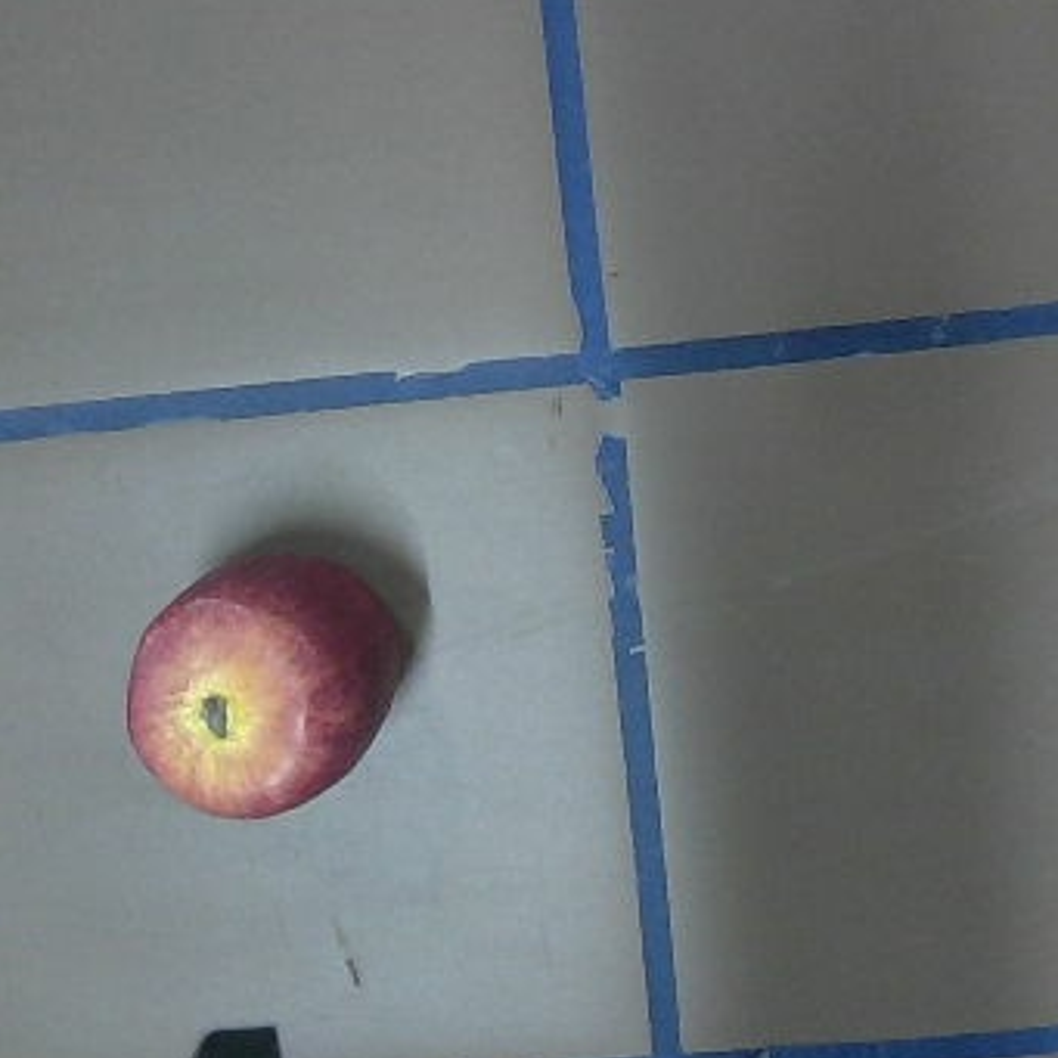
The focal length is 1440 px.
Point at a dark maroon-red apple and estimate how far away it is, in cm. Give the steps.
Pixel: (265, 677)
Edges: (163, 784), (365, 582)
Span in the image = √((365 − 163)² + (784 − 582)²) = 286 px
True span ≈ 8.3 cm
Depth = focal length × true span ÷ span in the image = 1440 × 8.3 ÷ 286 = 41.8 cm
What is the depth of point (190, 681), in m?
0.402
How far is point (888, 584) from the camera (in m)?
0.454
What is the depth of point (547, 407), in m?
0.447
